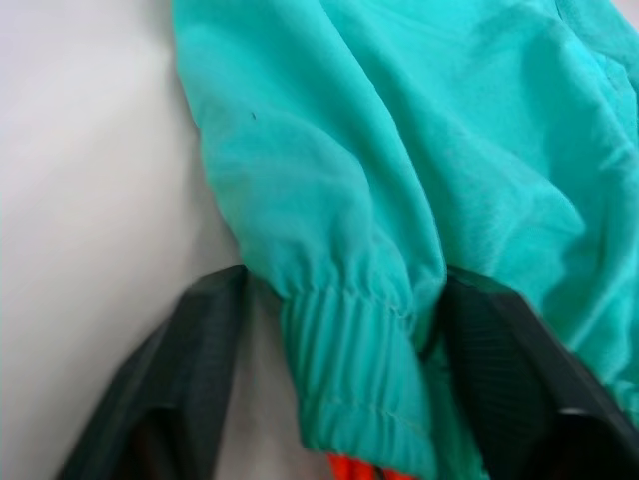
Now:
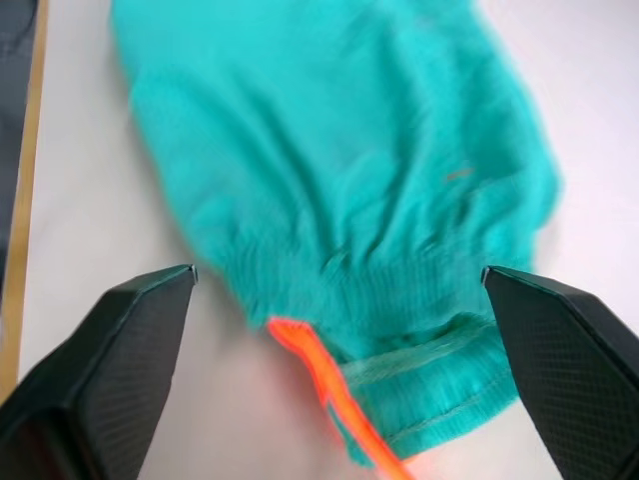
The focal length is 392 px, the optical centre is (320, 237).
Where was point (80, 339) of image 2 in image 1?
on the gripper
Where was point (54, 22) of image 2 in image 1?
out of view
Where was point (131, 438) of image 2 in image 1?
on the gripper
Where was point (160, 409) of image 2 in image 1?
on the gripper
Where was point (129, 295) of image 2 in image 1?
on the gripper
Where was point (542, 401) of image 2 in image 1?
on the gripper
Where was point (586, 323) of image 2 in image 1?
on the gripper
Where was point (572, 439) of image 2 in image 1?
on the gripper
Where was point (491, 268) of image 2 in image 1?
on the gripper
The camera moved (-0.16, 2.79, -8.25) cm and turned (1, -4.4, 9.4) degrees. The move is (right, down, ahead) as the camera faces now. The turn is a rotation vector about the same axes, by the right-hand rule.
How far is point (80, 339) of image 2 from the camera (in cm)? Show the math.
Same point in image 1: it moves with the camera, so can't triangulate
Estimated depth ≈ 6.2 cm
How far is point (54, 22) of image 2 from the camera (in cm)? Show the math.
Same point in image 1: out of view, so can't triangulate
Estimated depth ≈ 20.8 cm
